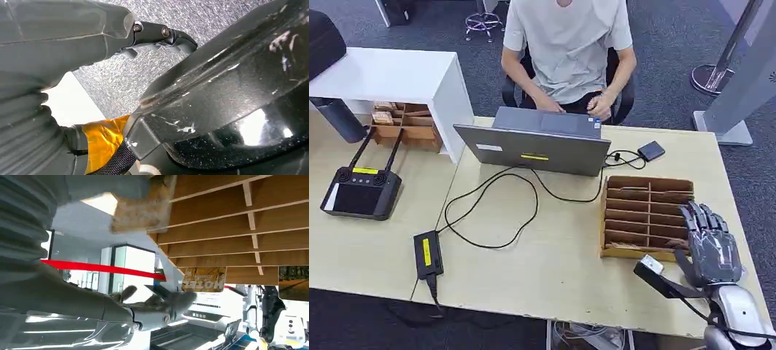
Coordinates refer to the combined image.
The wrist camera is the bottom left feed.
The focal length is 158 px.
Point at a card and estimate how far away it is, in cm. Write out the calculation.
Location: (203, 279)
Edge pixels: (183, 279), (225, 279)
Apparent span = 225 - 183 = 42 px
Real span ≈ 5.2 cm
Distance from the camera = focal length * real span / apparent span = 158 * 5.2 / 42 = 19.6 cm
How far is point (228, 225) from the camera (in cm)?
14.2
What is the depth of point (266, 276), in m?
0.182
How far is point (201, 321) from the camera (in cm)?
743.1
